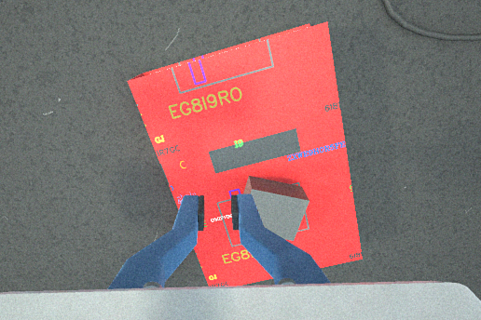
Tell me how far into the scene the block sits, measured from the camera. In centimeters, please.
17.1 centimeters.

Gripper-to-book alignment offset, please. In centimeters, please.
2.6 centimeters right, 1.7 centimeters up.

Need the left-right offset of the block wrt the fingertips. In centimeters, please.
3.9 centimeters right.

In the gripper's own frame, what is the left/right and up/down move toward pixel 417,43 (centimeters)?
13.7 centimeters right, 7.2 centimeters up.

Say whether the arm needs to shift left or right to align with pixel 260,118.
Right.

To grab pixel 121,199, do I steer left or right?
Left.

How far must the jaws travel forward to reach the level of the book (centimeters)?
4.8 centimeters.

